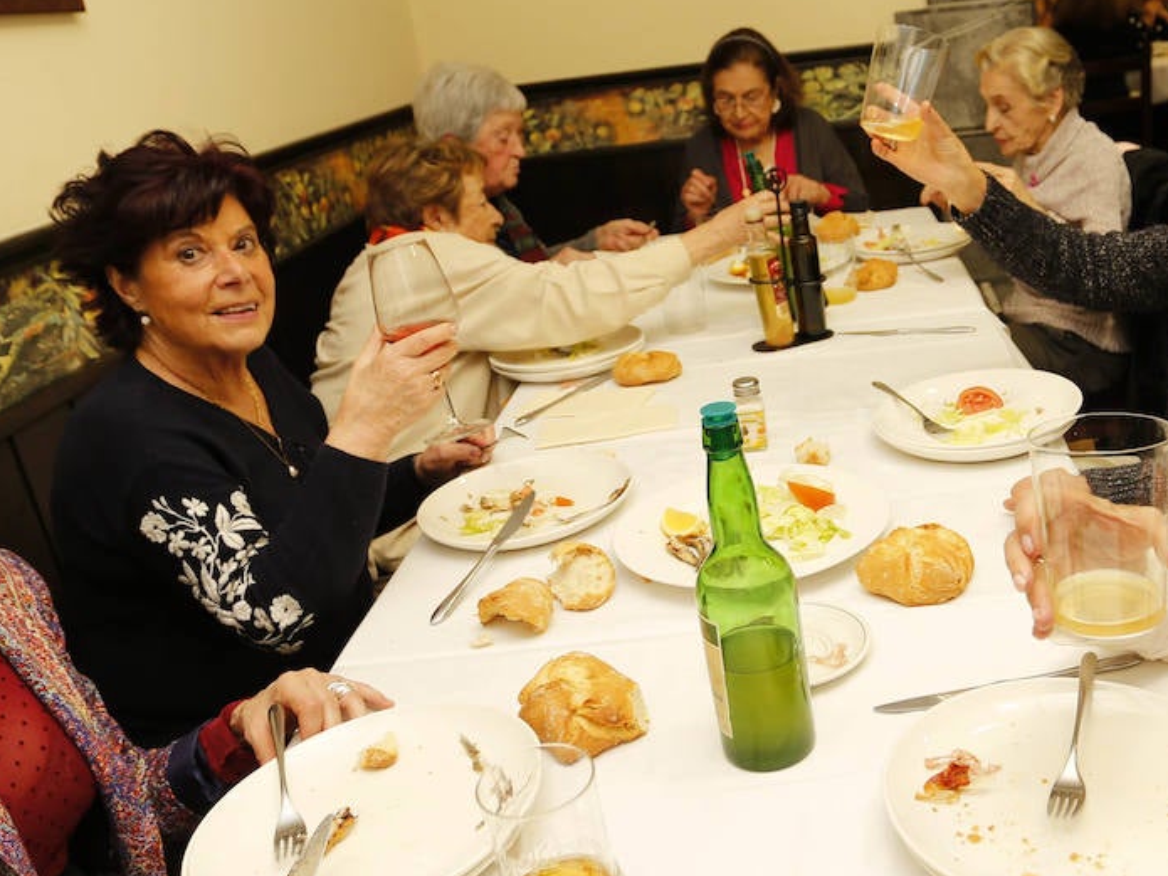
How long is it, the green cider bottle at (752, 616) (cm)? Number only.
26.4
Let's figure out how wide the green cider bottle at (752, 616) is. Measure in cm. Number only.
6.7
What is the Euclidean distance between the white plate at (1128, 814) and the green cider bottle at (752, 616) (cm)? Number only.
28.6
